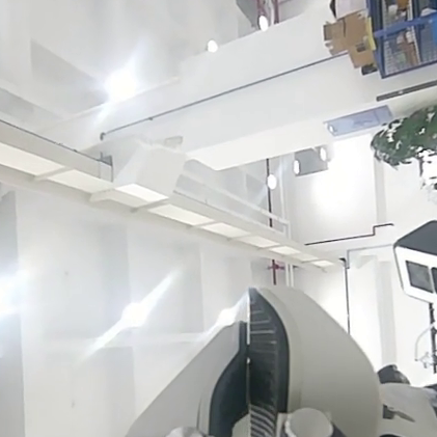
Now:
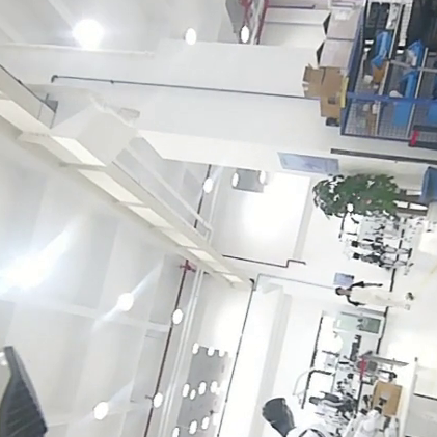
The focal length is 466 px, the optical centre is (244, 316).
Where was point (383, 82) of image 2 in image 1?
[410, 5]
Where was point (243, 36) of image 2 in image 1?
[262, 26]
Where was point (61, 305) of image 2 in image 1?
[169, 337]
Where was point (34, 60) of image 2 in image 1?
[83, 127]
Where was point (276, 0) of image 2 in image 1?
out of view
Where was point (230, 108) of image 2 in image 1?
[266, 98]
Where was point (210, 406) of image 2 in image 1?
hidden
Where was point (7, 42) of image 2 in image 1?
[57, 121]
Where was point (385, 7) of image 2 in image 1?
out of view
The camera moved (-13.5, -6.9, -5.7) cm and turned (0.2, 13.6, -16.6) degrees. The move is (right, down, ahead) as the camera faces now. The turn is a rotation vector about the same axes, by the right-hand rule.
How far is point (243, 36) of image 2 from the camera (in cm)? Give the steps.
Same point in image 1: (262, 26)
Lens distortion: too large to triangulate
Estimated depth ~ 732.9 cm
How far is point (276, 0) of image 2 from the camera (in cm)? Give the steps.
Same point in image 1: out of view, so can't triangulate
Estimated depth ~ 723.7 cm
